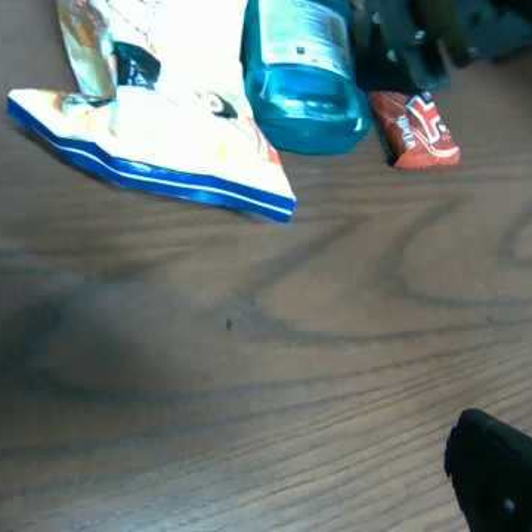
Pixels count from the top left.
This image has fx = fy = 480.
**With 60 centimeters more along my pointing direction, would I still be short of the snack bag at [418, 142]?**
No.

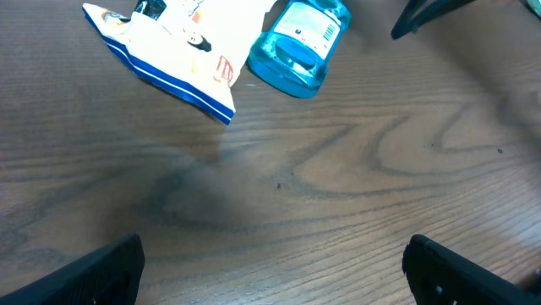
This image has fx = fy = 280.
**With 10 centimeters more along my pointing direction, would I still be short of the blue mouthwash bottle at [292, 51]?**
Yes.

